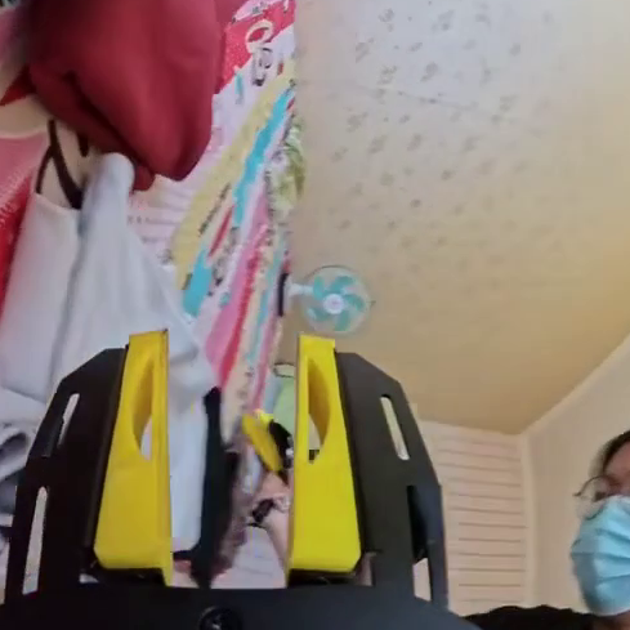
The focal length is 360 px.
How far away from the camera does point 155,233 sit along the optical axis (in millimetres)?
432

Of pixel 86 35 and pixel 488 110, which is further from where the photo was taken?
pixel 488 110

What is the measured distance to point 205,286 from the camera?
69.9 centimetres

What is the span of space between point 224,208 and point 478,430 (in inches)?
132.72

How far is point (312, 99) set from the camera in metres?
1.375

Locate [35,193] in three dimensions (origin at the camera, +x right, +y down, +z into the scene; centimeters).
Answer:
(-18.5, -8.8, 19.2)

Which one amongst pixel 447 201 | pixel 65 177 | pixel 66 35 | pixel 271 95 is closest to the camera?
pixel 66 35

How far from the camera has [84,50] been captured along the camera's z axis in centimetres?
17.2

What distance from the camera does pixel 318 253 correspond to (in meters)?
2.005

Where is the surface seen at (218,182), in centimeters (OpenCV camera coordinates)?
(-17.9, -26.1, 66.6)

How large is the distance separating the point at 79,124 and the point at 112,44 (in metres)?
0.080

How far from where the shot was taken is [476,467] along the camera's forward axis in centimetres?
304.7

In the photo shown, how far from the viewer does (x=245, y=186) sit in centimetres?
88.6

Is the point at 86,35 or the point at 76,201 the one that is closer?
the point at 86,35

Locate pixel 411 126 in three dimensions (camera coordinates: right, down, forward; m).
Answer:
(0.430, -0.782, 1.423)

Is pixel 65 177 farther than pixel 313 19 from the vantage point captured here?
No

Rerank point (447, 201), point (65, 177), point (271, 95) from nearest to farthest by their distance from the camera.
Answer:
point (65, 177), point (271, 95), point (447, 201)

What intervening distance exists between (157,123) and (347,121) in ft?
4.423

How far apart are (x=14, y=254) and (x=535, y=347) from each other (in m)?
2.757

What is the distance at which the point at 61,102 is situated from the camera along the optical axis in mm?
202

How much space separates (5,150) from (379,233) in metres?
1.805

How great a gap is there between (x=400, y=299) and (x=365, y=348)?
1.632 feet

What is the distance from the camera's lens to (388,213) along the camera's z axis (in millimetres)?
1771
